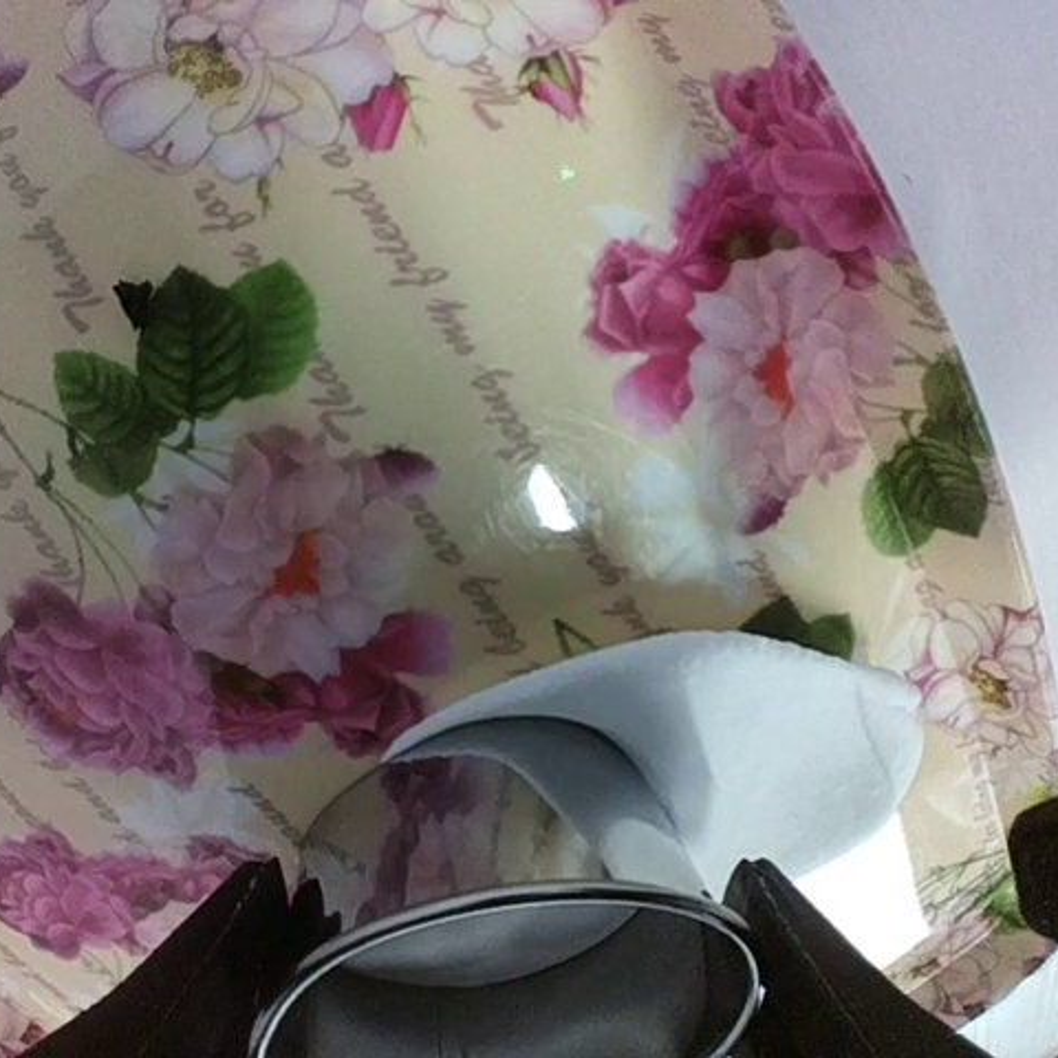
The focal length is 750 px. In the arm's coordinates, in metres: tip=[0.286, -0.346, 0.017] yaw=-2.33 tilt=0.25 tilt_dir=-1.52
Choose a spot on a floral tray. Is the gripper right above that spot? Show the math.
Floral tray: at (320, 369)
Spot straight below the gripper: (501, 833)
Gap right in the image ~ -0.021 m
Gap up in the image ~ 0.070 m
Image right, in the arm's axes = (cos(yaw), sin(yaw)) = (cos(-2.33), sin(-2.33)) = (-0.688, -0.725)
Image up, in the arm's axes = (-sin(yaw), cos(yaw)) = (0.725, -0.688)
Move = gap right * image right + gap up * image up = -0.021 * (-0.688, -0.725) + 0.070 * (0.725, -0.688) = (0.065, -0.033) m
Target = tip + move = (0.286, -0.346) + (0.065, -0.033) = (0.351, -0.379) m
Length of the move = sqrt(0.065**2 + (-0.033)**2) = 0.073 m
Lined up (within 0.02 m)? 0.073 >= 0.02, so no
